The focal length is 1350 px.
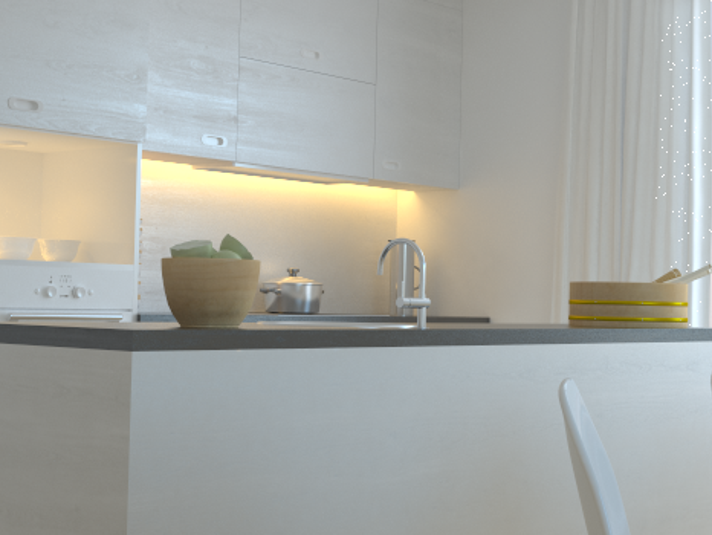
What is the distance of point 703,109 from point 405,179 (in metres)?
1.38

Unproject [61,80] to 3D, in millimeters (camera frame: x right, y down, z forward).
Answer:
(-967, -618, 4541)

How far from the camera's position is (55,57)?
452 cm

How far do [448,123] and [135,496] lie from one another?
4.06m

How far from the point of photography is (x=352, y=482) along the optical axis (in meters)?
2.93

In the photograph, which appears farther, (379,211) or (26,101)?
(379,211)

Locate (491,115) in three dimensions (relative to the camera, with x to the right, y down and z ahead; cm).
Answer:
(63, -71, 627)

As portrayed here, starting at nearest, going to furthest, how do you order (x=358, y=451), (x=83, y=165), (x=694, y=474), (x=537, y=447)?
(x=358, y=451) → (x=537, y=447) → (x=694, y=474) → (x=83, y=165)

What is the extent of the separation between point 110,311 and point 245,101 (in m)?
1.13

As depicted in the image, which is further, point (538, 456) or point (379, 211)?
point (379, 211)

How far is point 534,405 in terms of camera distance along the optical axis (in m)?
3.43

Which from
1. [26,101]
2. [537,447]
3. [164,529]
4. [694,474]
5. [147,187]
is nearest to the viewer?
[164,529]

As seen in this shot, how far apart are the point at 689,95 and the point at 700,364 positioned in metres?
1.80

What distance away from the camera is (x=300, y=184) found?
617 centimetres

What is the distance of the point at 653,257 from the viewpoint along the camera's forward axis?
18.2 ft

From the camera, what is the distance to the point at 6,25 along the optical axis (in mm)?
4391

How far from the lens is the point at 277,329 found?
109 inches

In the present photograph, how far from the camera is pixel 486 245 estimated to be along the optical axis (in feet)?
20.5

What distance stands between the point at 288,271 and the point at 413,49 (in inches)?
46.4

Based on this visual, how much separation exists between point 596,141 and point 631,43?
442 millimetres

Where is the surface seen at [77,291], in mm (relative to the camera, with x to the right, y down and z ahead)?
(-926, 79, 4591)

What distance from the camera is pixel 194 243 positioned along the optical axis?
9.26 ft

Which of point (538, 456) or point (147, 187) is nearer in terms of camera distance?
point (538, 456)
